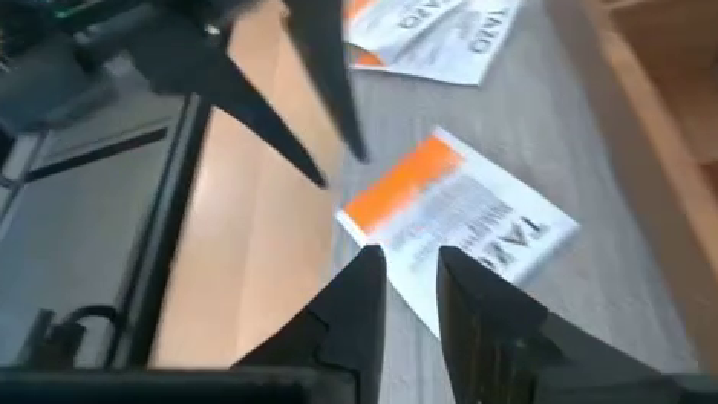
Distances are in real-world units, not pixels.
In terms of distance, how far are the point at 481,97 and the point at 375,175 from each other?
6.5cm

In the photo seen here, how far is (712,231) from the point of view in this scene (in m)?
0.122

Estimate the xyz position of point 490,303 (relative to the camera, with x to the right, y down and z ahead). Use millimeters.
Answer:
(21, 16, 78)

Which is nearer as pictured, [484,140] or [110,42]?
[110,42]

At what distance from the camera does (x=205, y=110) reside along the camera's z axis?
339 millimetres

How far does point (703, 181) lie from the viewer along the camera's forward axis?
0.425ft

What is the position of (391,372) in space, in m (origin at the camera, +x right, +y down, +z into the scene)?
(0.012, 0.062, 0.182)

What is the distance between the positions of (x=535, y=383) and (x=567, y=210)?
14.5cm

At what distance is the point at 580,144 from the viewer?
206 millimetres

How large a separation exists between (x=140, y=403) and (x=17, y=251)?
7.091ft

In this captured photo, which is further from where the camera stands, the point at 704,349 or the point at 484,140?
the point at 484,140

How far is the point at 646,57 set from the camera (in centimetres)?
19.6

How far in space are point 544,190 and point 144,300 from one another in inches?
7.75

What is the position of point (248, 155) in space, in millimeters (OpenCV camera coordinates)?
(-64, -27, 289)

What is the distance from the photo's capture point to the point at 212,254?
0.254m

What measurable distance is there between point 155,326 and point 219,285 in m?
0.040

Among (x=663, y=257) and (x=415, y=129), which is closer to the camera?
(x=663, y=257)

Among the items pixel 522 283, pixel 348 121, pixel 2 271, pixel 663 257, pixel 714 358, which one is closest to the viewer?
pixel 714 358

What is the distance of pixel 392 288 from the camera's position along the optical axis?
0.660 ft

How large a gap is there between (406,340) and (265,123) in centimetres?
9.8

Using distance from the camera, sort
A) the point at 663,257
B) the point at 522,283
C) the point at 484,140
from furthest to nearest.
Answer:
the point at 484,140 → the point at 522,283 → the point at 663,257

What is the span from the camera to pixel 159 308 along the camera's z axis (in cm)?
25.1

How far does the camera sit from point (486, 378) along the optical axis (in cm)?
7.9
